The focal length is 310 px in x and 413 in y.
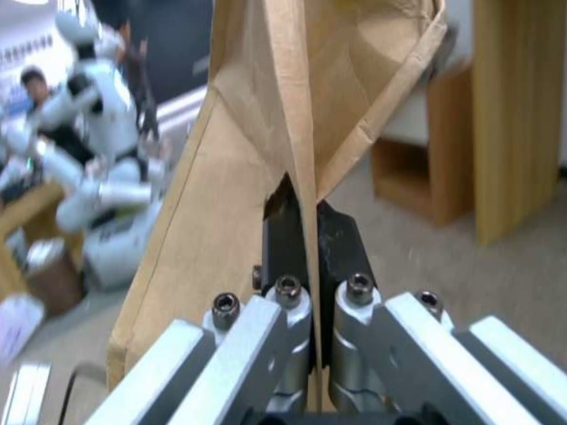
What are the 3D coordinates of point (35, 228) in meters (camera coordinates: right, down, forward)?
(-1.482, 0.072, 1.809)

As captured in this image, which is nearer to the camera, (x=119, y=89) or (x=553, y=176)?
(x=553, y=176)

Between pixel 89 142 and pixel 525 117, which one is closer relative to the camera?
pixel 525 117

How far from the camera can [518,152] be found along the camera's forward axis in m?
1.093

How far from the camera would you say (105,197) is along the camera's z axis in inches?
65.54

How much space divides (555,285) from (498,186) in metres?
0.286

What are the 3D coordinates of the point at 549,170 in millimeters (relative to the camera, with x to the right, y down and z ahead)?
(987, -118, 1177)

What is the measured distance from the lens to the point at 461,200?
128.5 centimetres

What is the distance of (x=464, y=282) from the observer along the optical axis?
103.0 cm

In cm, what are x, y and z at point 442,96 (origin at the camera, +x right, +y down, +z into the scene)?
(58.5, -32.2, 115.7)

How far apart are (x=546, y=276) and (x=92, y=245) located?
2.012m

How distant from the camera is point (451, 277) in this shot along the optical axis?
1.066m

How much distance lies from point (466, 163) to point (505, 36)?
0.399m

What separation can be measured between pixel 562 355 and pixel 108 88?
1.969m

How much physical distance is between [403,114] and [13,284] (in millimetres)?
2115

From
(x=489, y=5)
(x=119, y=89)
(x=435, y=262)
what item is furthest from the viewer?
(x=119, y=89)

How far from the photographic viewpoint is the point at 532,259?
1.021 metres

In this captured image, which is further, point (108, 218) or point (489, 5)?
point (108, 218)

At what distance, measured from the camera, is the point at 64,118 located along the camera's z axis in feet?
5.106

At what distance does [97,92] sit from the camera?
61.85 inches

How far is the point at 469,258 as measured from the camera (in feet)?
3.642

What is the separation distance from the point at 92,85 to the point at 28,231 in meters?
0.814

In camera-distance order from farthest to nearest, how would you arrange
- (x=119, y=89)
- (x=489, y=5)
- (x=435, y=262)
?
1. (x=119, y=89)
2. (x=435, y=262)
3. (x=489, y=5)
